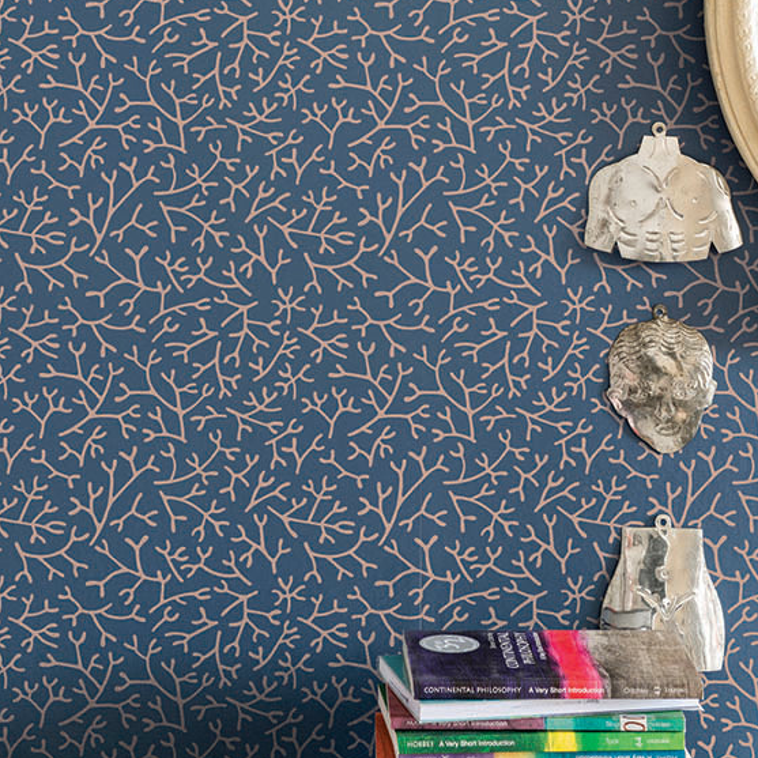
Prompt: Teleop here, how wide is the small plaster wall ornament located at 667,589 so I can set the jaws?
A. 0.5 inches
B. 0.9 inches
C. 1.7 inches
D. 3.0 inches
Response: D.

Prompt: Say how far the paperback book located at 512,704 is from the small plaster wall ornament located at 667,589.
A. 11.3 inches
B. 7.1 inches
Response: B.

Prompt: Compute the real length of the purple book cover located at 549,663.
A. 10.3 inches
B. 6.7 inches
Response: B.

